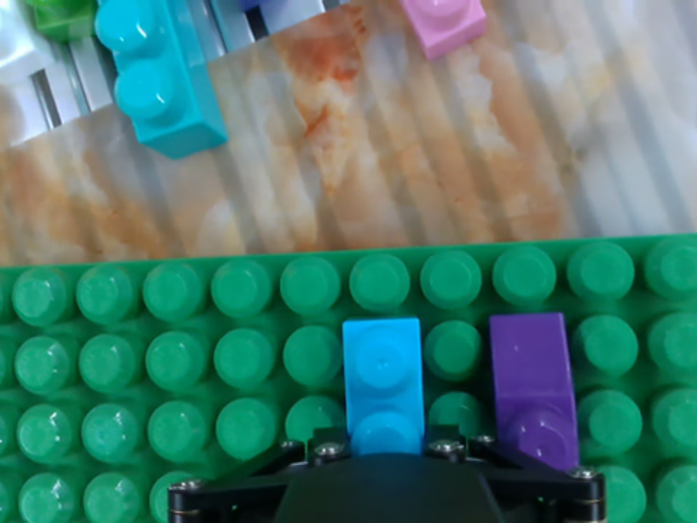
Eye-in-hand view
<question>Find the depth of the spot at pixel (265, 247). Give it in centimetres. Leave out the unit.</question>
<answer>34.0</answer>
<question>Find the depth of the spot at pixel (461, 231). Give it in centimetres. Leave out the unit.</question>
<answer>32.4</answer>
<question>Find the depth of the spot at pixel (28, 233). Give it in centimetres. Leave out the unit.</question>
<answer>36.0</answer>
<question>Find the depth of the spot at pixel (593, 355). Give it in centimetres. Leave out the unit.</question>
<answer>19.8</answer>
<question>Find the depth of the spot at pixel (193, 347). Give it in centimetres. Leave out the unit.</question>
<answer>22.2</answer>
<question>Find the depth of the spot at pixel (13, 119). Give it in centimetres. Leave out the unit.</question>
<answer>36.6</answer>
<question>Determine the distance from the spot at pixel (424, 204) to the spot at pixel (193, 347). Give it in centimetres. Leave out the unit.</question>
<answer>15.0</answer>
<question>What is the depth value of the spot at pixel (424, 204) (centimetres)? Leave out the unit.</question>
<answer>32.8</answer>
